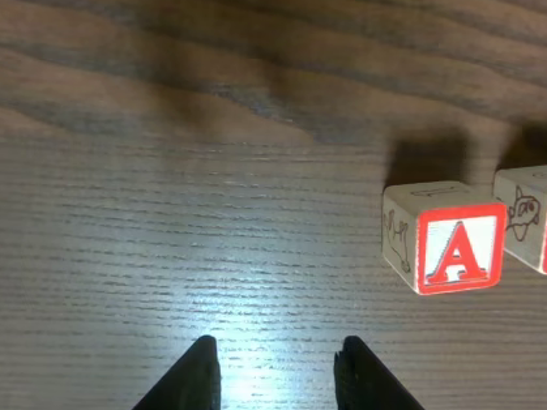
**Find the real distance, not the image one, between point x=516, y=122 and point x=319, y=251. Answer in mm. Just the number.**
87

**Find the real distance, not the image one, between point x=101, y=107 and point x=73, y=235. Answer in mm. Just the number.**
46

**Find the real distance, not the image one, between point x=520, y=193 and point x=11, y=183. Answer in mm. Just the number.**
173

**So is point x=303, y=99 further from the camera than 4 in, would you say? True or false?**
True.

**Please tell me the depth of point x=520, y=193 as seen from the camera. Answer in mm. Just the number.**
146

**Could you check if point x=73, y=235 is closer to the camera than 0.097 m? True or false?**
False.

